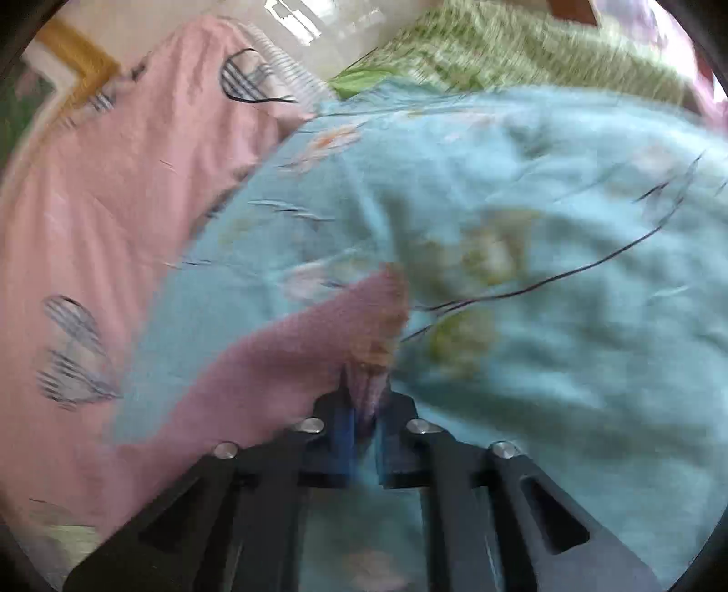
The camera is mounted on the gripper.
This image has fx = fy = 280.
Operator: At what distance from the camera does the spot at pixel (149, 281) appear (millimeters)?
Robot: 351
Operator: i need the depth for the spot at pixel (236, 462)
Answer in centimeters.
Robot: 6.2
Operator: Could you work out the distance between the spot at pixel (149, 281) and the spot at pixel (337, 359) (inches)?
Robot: 15.8
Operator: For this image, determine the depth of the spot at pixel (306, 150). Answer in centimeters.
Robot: 27.1
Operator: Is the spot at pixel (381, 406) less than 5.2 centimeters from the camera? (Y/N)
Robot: N
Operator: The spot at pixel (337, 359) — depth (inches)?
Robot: 5.1
